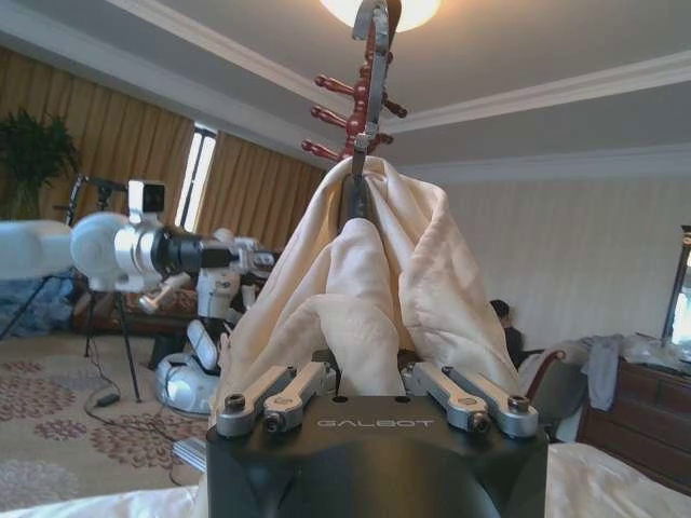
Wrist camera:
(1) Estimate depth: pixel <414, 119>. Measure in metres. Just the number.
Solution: 4.06
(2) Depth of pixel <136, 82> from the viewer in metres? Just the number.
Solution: 3.80
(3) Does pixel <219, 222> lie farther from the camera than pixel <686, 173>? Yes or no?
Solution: Yes
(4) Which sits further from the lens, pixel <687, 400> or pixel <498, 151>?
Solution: pixel <498, 151>
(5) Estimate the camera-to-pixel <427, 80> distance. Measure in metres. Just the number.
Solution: 3.33
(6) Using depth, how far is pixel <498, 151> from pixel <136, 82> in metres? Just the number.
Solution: 3.46
